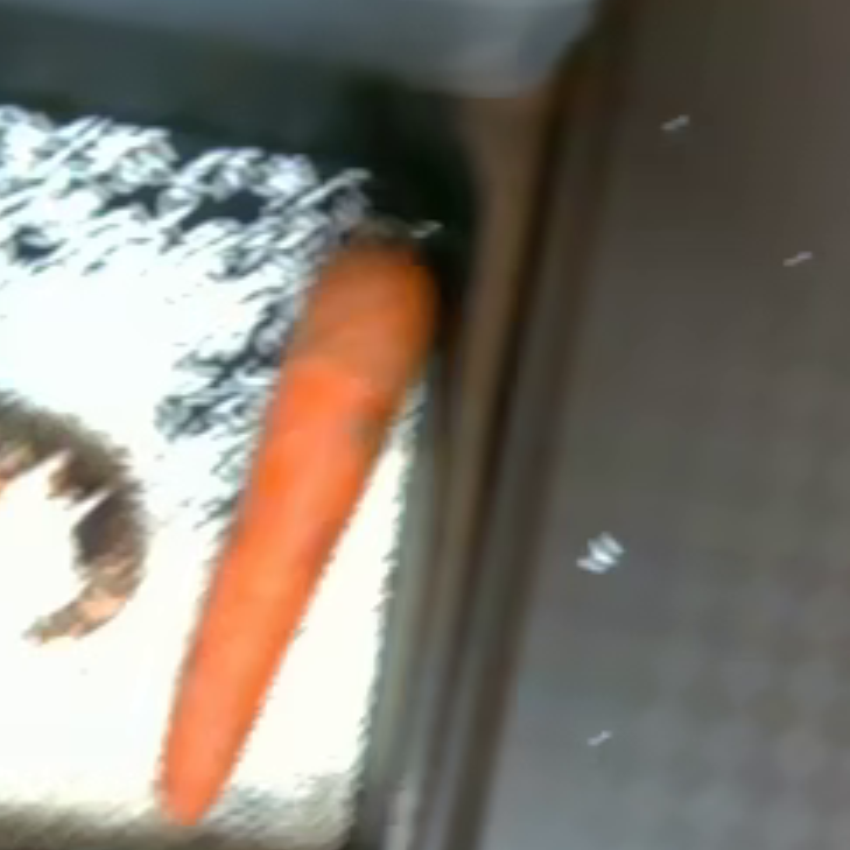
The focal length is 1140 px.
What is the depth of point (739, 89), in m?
0.271
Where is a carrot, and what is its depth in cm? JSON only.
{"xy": [365, 316], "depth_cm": 23.4}
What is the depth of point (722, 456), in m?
0.273
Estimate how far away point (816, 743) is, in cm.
27.8
